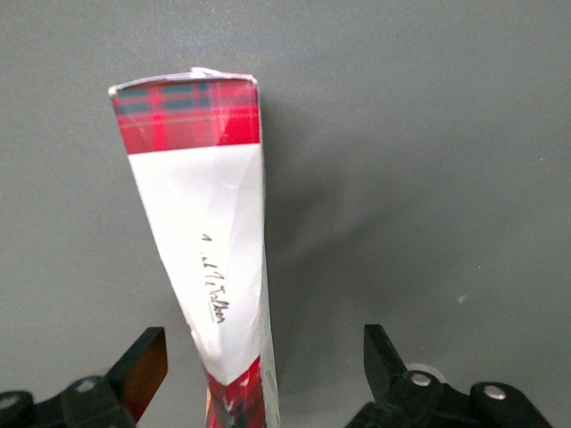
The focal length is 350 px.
* **pixel 459,380 vs pixel 231,179 closest:** pixel 231,179
* **pixel 512,245 vs the red cookie box located at 201,232 closest:** the red cookie box located at 201,232
* **pixel 169,168 vs pixel 376,368 closest:** pixel 169,168
* **depth reading for pixel 450,26:** 7.5 in
* **Distance (the red cookie box located at 201,232, pixel 459,380):** 9.9 in
